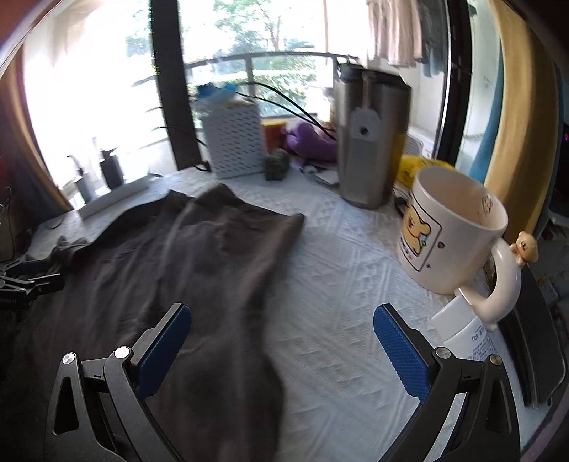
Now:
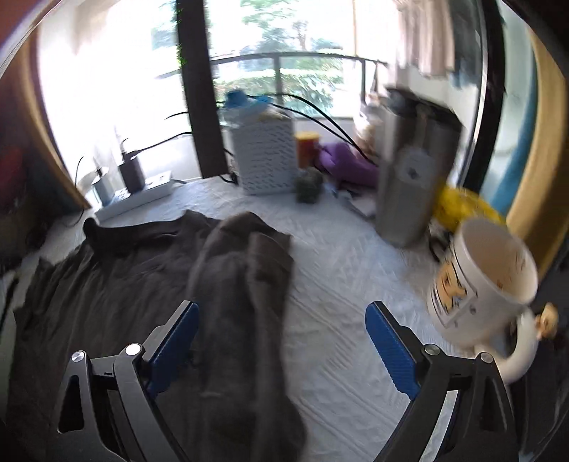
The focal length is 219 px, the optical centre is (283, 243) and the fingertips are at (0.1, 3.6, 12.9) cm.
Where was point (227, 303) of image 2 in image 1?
[198, 261]
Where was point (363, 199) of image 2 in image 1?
[328, 171]
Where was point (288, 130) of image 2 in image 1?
[254, 115]
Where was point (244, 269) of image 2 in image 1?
[215, 233]
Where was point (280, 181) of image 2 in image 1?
[248, 163]
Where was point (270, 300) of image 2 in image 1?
[240, 258]
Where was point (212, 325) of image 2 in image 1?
[184, 281]
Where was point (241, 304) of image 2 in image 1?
[211, 262]
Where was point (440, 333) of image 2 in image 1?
[414, 279]
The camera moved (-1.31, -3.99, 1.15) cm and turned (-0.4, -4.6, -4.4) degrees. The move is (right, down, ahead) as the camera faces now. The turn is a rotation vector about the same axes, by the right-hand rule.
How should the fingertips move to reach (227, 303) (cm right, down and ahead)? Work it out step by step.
Same point in image 1: (198, 261)
Lens distortion: small
Without the rotation = (198, 261) rotated by (0.4, 4.6, 4.4) degrees = (217, 253)
Shift in y = 253 − 303 = -50 px
Pixels from centre = 253 − 243 = 10 px
Depth = (focal length × move down − pixels from centre × move ahead) ÷ shift = (219 × (-3.99) − 10 × 1.15) ÷ (-50) = (-873.81 − 11.5) ÷ (-50) = -885.31 ÷ (-50) = 17.7 cm
Right of the camera ≈ -4.8 cm
Down from the camera ≈ 5.1 cm
Offset = (right, down, depth) − fingertips = (-4.8, 5.1, 17.7) − (0.1, 3.6, 12.9) = (-4.9, 1.5, 4.8) cm
Between the fingers? no
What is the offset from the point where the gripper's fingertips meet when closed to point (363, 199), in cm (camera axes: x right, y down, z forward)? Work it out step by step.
Same point in image 1: (328, 171)
Lens distortion: small
Without the rotation = (328, 171) rotated by (0.4, 4.6, 4.4) degrees = (352, 172)
Shift in y = 172 − 199 = -27 px
Pixels from centre = 172 − 243 = -71 px
Depth = (focal length × move down − pixels from centre × move ahead) ÷ shift = (219 × (-3.99) − (-71) × 1.15) ÷ (-27) = (-873.81 − (-81.65)) ÷ (-27) = -792.16 ÷ (-27) = 29.3 cm
Right of the camera ≈ 11.5 cm
Down from the camera ≈ -6.4 cm
Offset = (right, down, depth) − fingertips = (11.5, -6.4, 29.3) − (0.1, 3.6, 12.9) = (11.4, -10.0, 16.4) cm
Between the fingers? no
